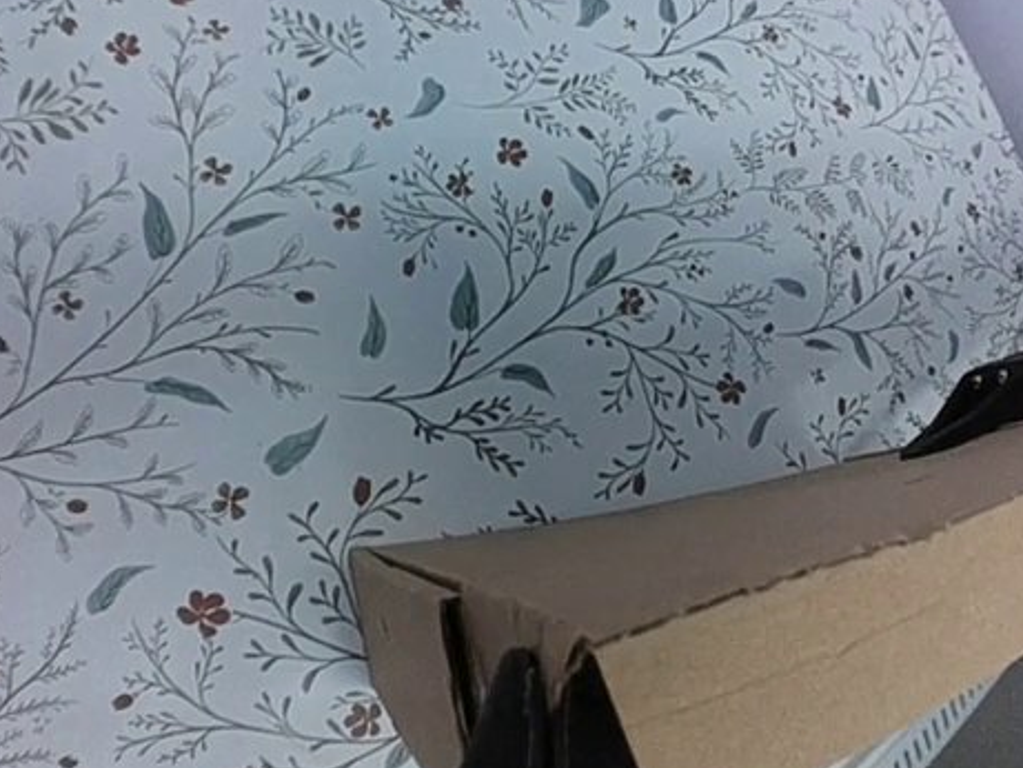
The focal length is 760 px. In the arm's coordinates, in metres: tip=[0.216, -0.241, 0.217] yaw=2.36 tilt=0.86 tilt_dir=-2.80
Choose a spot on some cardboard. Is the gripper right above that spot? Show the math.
Cardboard: at (771, 624)
Spot straight below the gripper: (548, 684)
Error right in the image ≈ 0.056 m
Error up in the image ≈ 0.002 m
Image right, in the arm's axes = (cos(yaw), sin(yaw)) = (cos(2.36), sin(2.36)) = (-0.710, 0.704)
Image up, in the arm's axes = (-sin(yaw), cos(yaw)) = (-0.704, -0.710)
Move = error right × image right + error up × image up = 0.056 × (-0.710, 0.704) + 0.002 × (-0.704, -0.710) = (-0.041, 0.038) m
Target = tip + move = (0.216, -0.241) + (-0.041, 0.038) = (0.175, -0.203) m
Distance to move = √((-0.041)² + 0.038²) = 0.056 m
Lined up (within 0.02 m)? 0.056 ≥ 0.02, so no
